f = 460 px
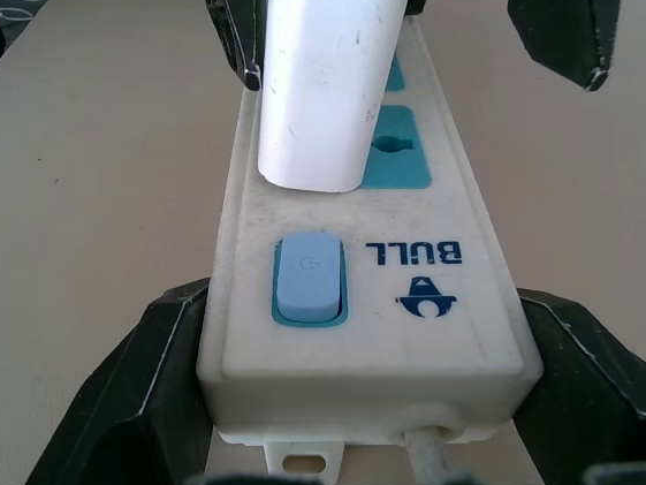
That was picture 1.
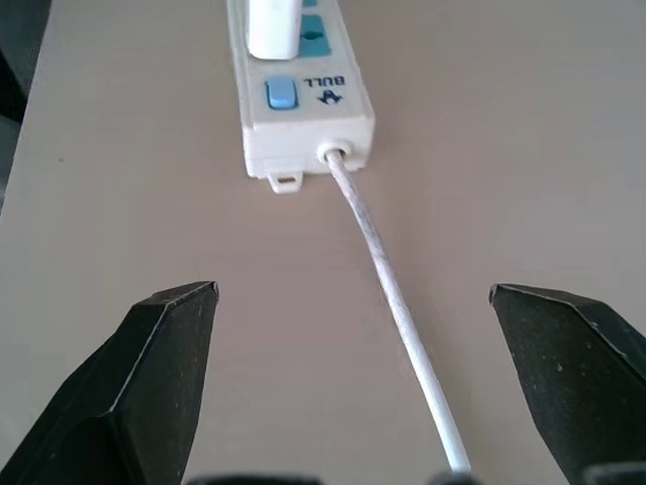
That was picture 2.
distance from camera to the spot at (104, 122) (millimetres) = 227
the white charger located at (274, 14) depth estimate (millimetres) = 189
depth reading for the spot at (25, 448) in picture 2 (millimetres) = 55
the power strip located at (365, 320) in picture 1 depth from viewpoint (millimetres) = 76
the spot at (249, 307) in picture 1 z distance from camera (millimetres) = 76
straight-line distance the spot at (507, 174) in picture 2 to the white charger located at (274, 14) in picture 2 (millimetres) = 140
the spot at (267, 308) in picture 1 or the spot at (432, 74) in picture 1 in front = spot at (267, 308) in picture 1
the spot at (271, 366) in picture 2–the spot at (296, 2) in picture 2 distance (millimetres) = 147
